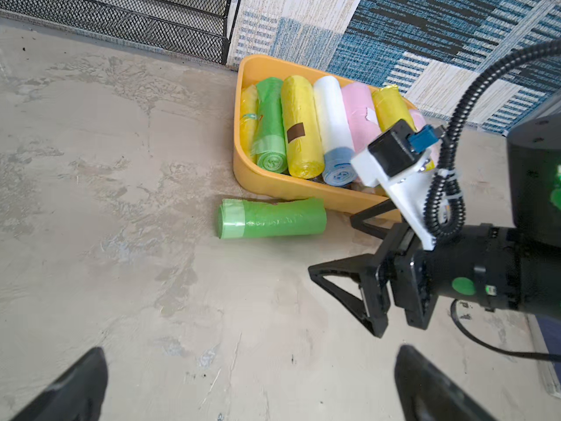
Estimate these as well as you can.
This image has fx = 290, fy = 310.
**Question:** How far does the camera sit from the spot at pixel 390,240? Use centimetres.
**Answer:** 26.4 cm

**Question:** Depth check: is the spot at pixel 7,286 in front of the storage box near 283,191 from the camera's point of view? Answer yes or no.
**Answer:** yes

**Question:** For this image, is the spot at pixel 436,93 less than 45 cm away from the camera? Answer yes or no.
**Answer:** no

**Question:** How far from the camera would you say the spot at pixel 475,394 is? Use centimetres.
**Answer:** 41.1 cm

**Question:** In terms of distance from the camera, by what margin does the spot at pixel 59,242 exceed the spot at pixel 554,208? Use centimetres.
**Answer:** 11.7 cm

